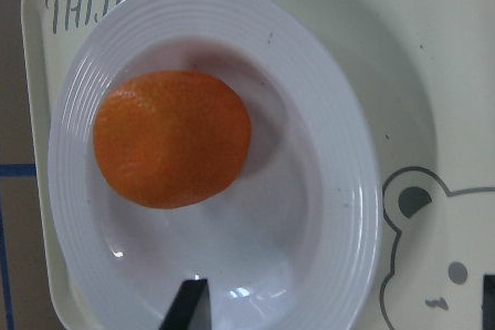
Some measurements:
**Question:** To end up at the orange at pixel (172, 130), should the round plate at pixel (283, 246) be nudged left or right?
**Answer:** left

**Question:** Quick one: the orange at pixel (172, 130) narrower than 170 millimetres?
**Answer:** Yes.

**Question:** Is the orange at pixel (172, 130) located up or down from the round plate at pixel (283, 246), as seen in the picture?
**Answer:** up

